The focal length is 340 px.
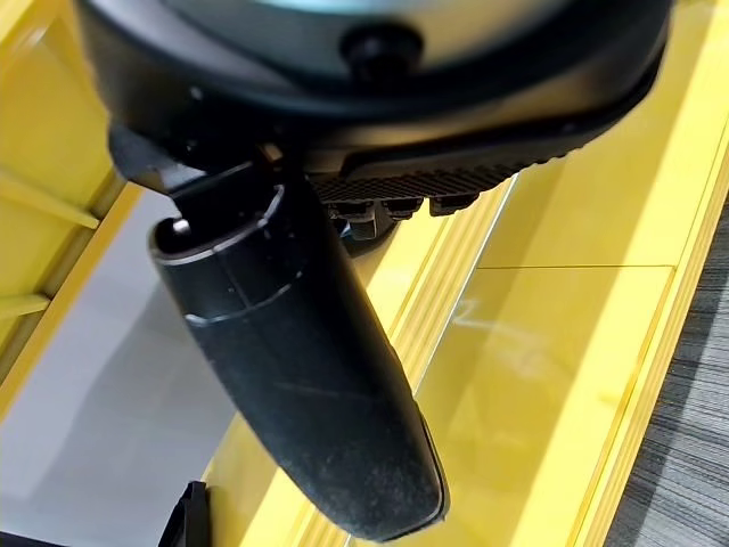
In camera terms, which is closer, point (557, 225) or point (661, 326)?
point (661, 326)

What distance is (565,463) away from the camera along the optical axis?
0.44 m

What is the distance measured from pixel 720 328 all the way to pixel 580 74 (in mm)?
727

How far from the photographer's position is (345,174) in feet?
0.21

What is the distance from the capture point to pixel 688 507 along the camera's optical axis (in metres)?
0.48

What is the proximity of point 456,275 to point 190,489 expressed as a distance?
0.56 m

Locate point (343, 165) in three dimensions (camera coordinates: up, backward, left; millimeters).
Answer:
(21, -61, 4)

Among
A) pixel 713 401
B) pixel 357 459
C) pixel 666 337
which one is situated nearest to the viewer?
pixel 357 459

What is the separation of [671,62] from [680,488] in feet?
2.26

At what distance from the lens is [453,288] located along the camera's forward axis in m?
0.34

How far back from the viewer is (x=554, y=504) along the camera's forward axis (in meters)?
0.43

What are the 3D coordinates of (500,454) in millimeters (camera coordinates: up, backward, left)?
(-257, -521, -208)

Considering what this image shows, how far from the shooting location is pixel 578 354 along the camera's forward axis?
0.49 metres

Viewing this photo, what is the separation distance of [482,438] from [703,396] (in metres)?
0.34

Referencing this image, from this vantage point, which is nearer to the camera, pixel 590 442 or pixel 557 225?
pixel 590 442

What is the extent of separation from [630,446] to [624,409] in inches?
1.69

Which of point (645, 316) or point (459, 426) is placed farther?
point (459, 426)

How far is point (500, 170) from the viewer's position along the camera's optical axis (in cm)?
6.6

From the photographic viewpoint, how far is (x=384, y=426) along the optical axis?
0.222 ft

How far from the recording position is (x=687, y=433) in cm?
51.8

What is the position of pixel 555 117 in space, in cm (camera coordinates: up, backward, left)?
(2.6, -5.5, -3.0)

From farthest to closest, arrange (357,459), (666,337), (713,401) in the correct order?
1. (713,401)
2. (666,337)
3. (357,459)

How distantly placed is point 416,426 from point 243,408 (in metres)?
0.04
